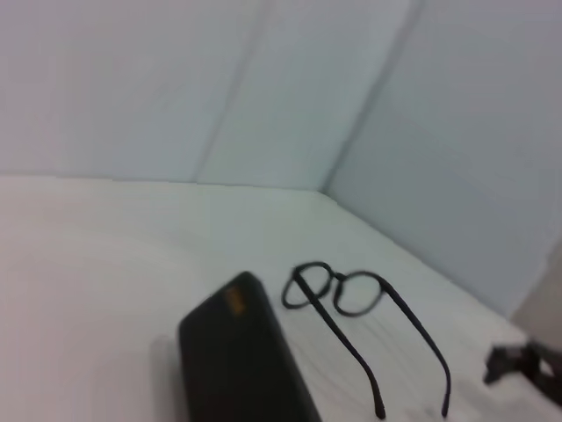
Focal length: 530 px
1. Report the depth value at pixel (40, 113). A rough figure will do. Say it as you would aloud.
Forty-eight centimetres
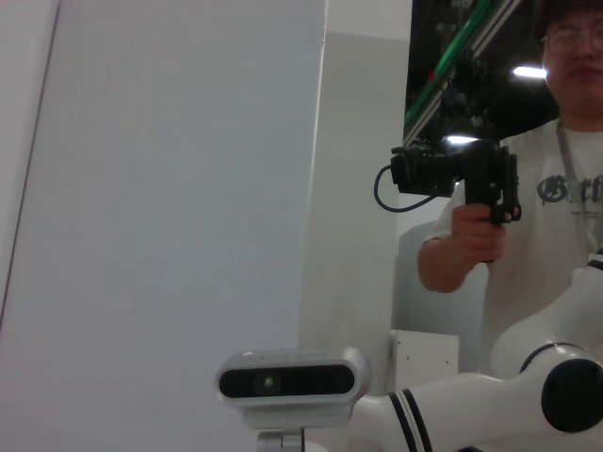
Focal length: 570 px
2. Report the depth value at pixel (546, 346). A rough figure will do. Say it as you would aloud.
Forty-nine centimetres
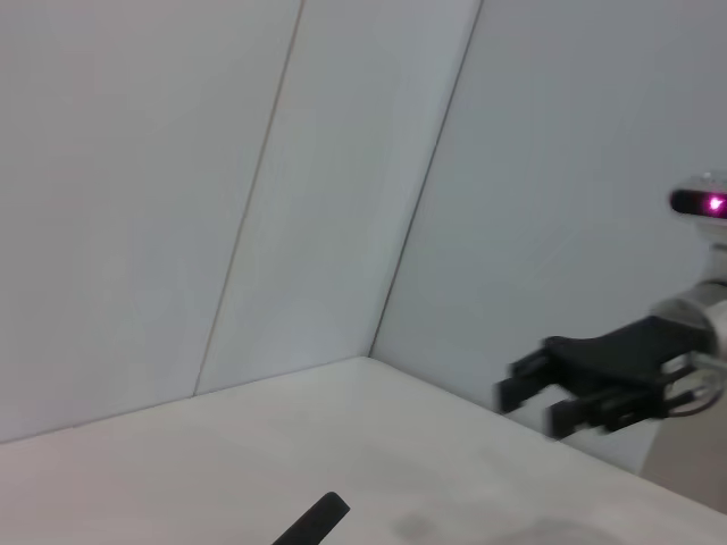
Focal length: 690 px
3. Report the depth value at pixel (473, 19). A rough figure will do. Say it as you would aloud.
Ninety-four centimetres
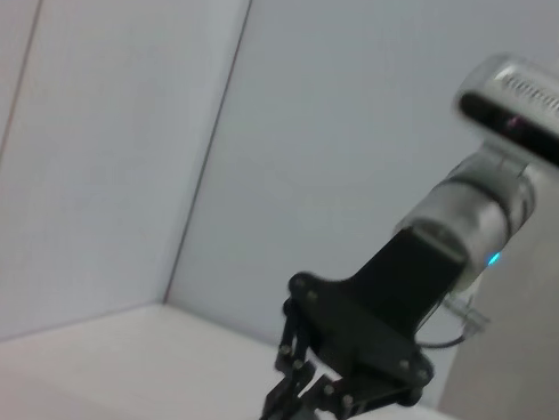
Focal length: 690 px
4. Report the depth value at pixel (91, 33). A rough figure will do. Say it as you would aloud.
Sixty-four centimetres
